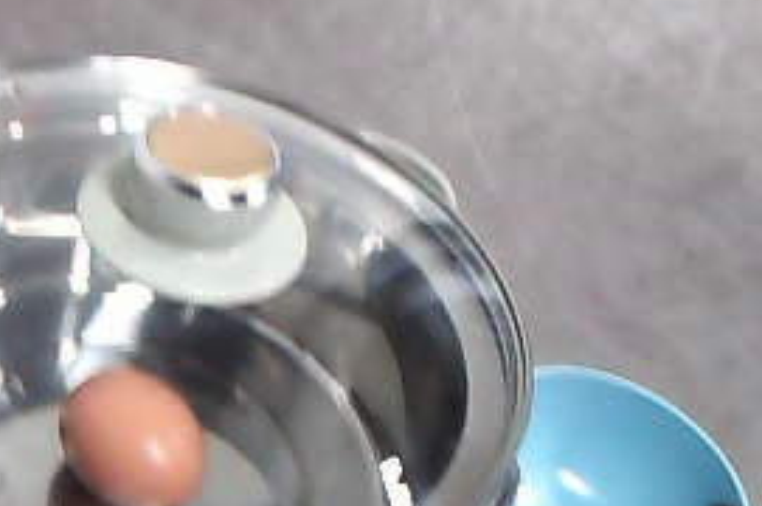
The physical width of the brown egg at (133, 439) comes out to 54 millimetres.
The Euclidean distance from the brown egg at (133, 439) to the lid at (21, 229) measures 92 millimetres.
